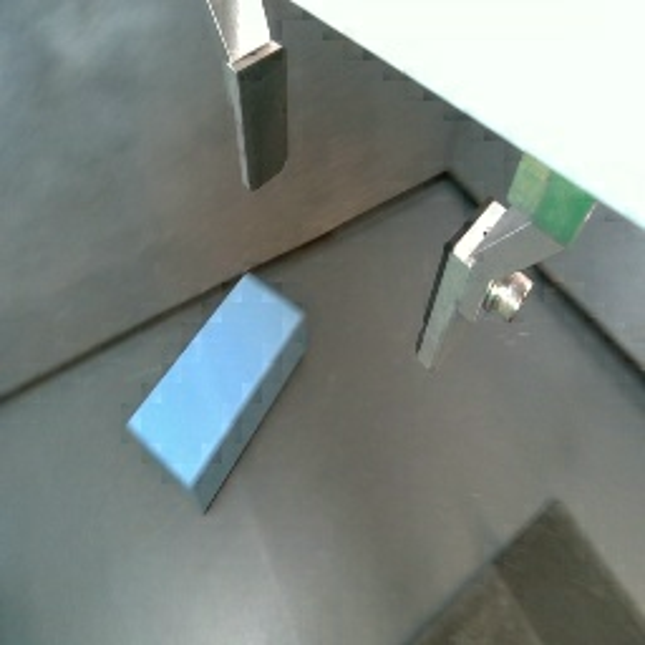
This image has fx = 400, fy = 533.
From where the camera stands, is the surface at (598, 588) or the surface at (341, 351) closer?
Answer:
surface at (598, 588)
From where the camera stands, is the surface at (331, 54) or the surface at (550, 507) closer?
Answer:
surface at (550, 507)
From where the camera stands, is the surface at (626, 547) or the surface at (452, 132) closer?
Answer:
surface at (626, 547)
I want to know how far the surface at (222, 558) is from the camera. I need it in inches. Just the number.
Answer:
8.2
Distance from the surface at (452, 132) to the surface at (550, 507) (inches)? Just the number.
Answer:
10.1
